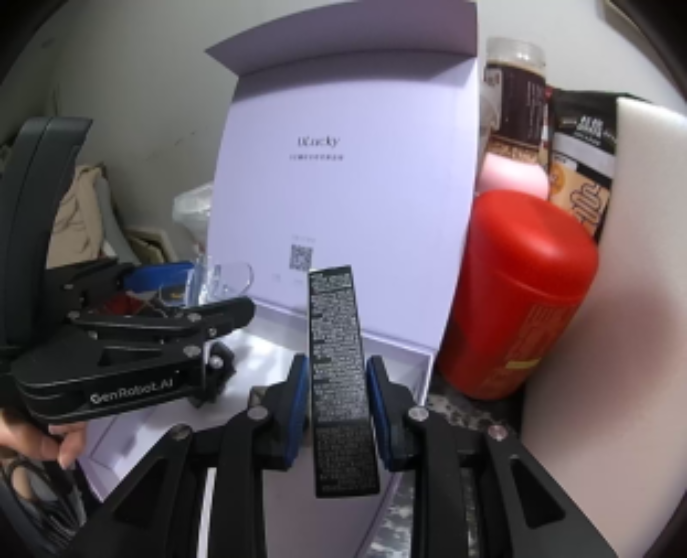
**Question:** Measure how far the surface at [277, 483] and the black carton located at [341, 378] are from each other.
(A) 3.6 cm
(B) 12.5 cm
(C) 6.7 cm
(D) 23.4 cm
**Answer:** (B)

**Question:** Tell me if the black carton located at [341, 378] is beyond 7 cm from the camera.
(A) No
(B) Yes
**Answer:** (B)

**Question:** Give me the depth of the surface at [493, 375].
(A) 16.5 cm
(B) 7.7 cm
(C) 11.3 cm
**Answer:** (A)

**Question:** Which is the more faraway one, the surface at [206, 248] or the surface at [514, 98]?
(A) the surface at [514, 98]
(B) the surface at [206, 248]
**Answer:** (B)

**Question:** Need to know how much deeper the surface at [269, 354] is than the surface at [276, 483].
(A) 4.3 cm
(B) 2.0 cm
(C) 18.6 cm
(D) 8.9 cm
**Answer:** (D)

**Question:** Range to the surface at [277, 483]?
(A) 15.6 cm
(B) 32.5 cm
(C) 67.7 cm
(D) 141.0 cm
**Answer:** (A)

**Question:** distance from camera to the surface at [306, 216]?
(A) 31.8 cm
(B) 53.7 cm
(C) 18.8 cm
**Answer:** (C)

